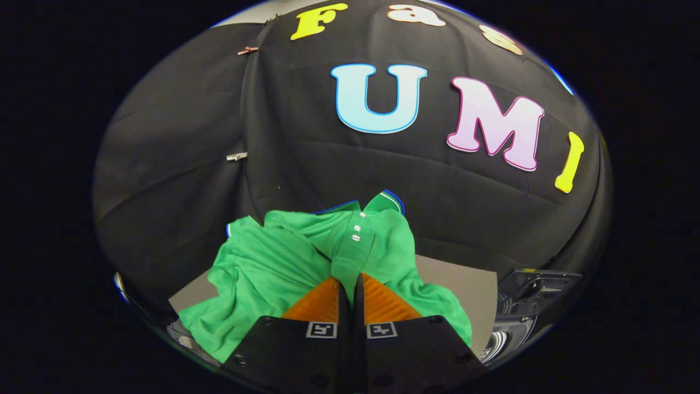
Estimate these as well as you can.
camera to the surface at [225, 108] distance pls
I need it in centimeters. 55.5 centimeters
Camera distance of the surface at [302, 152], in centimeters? 74.1 centimeters
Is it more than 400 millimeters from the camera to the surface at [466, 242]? yes
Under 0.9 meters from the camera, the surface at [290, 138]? yes
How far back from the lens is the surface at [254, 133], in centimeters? 71.4 centimeters
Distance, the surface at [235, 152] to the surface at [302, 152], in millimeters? 365 millimeters
